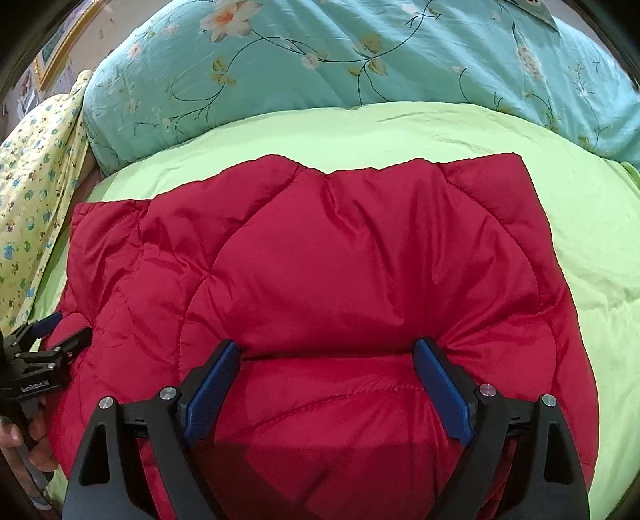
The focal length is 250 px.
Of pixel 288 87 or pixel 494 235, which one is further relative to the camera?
pixel 288 87

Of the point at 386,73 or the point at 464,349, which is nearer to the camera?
the point at 464,349

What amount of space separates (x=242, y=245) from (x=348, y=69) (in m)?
0.36

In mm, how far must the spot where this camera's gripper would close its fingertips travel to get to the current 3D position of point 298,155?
257

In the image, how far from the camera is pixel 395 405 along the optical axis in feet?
0.28

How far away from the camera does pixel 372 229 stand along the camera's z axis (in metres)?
0.10

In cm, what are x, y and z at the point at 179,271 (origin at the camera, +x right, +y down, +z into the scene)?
(-7.9, -0.1, 11.8)

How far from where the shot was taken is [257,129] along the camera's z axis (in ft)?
1.14

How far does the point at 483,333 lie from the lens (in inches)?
3.53

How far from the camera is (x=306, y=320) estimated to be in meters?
0.10

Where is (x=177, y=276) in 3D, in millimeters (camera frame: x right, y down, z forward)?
(-79, 2, 116)

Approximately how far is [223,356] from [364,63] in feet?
1.35

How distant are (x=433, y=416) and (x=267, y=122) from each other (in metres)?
0.43

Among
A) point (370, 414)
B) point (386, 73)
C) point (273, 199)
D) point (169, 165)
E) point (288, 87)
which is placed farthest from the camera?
point (169, 165)

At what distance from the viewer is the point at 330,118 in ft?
1.07

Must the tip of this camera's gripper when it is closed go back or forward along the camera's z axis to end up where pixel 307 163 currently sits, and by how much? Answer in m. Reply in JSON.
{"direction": "forward", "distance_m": 0.157}

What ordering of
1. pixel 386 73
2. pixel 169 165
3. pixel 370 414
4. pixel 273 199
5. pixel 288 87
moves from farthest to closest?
pixel 169 165
pixel 288 87
pixel 386 73
pixel 273 199
pixel 370 414

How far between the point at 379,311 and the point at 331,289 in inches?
0.85

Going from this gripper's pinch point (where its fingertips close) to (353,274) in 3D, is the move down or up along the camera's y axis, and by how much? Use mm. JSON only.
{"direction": "up", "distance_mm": 36}

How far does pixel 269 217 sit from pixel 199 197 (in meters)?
0.05

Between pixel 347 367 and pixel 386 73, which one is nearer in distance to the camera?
pixel 347 367

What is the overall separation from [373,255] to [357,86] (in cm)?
35.7

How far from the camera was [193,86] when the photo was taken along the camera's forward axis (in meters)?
0.30

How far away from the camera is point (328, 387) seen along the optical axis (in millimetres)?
92

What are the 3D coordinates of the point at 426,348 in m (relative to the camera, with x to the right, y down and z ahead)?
(0.042, 0.031, 0.091)

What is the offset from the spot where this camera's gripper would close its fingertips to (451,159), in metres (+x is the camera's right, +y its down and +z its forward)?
(0.152, -0.172, 0.114)

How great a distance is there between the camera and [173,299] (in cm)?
11.1
